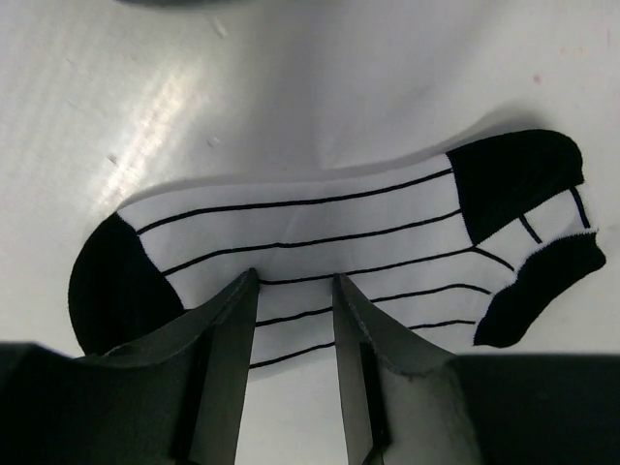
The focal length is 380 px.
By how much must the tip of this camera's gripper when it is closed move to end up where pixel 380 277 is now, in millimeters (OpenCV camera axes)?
(36, 0, 12)

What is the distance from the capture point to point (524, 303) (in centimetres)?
17.4

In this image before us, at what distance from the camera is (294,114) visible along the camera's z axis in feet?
0.428

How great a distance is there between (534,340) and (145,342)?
0.616ft

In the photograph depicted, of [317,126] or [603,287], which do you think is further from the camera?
[603,287]

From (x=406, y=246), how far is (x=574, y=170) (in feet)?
0.243

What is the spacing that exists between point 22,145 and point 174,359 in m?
0.106

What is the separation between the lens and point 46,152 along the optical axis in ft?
0.409

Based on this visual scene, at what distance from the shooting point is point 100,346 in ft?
0.504

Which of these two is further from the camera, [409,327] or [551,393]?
[409,327]

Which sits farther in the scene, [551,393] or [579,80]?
[579,80]

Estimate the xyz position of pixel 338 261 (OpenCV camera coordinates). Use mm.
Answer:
(12, 11, 156)

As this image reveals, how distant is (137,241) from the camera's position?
0.457ft

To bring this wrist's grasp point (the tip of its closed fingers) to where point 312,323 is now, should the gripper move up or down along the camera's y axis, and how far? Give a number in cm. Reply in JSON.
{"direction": "down", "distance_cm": 2.1}

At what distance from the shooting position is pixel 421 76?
0.131 metres

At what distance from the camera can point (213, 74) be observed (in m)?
0.122

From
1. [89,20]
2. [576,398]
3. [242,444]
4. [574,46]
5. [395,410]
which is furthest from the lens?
[242,444]

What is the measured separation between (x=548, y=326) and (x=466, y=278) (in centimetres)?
6.1

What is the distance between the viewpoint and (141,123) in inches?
4.93

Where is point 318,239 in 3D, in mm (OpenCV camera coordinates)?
(4, 2, 151)

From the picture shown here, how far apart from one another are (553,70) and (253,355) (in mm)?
164

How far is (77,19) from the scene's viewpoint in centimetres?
11.1

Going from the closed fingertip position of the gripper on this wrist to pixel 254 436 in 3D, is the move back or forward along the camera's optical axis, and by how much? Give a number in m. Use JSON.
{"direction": "forward", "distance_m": 0.042}

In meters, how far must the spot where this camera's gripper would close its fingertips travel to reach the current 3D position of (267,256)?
0.014

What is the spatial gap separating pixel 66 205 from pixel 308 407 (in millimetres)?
140

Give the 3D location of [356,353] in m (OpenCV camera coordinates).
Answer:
(0.010, 0.025, 0.079)

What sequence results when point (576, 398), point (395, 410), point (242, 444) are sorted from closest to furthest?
point (576, 398) < point (395, 410) < point (242, 444)
